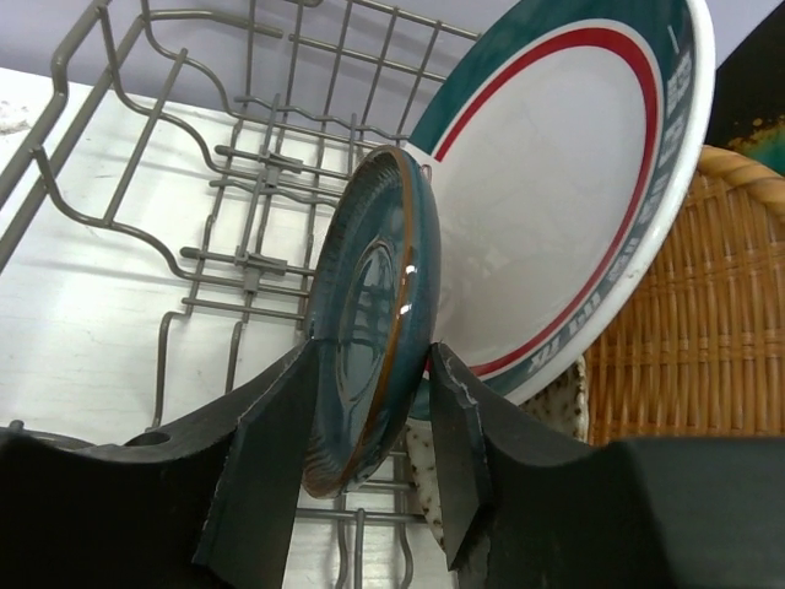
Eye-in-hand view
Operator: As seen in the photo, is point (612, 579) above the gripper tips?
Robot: no
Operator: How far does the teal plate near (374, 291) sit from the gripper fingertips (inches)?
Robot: 2.0 inches
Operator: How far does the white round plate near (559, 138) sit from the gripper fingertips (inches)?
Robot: 4.6 inches
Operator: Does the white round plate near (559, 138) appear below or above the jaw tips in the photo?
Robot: above
